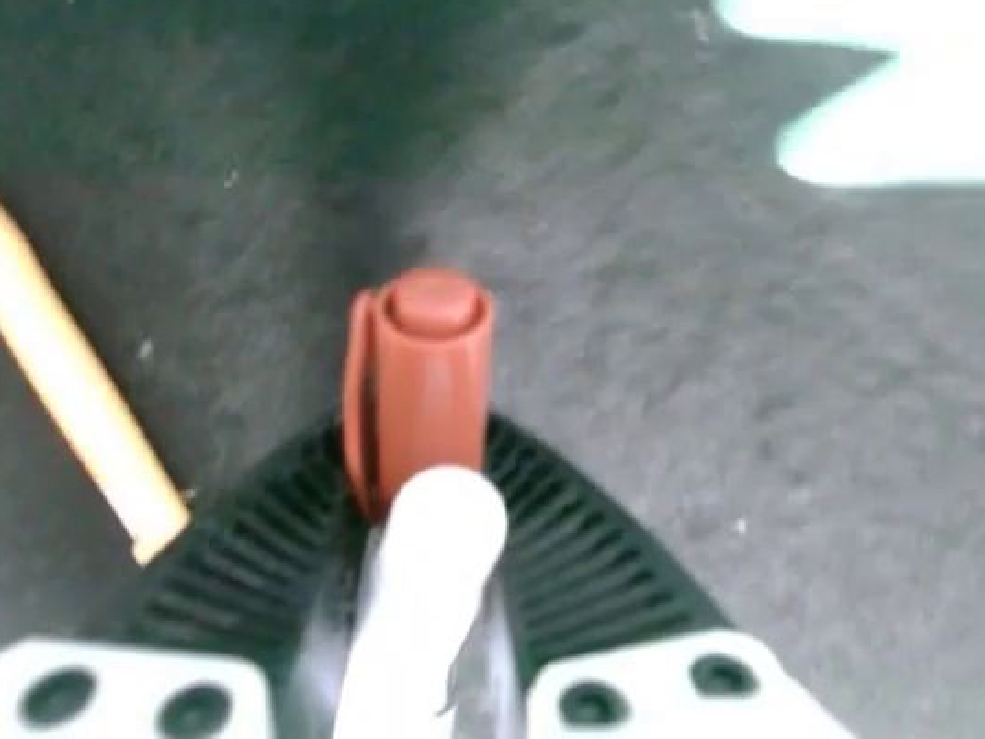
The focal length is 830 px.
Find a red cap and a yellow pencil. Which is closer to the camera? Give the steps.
Red cap: at (419, 363), depth ≈ 10.1 cm
Yellow pencil: at (45, 355), depth ≈ 16.8 cm
Compare the depths: 10.1 < 16.8
Closer to the camera: red cap
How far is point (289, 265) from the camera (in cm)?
17.0
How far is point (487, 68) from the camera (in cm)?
15.7
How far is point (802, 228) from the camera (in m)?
0.17
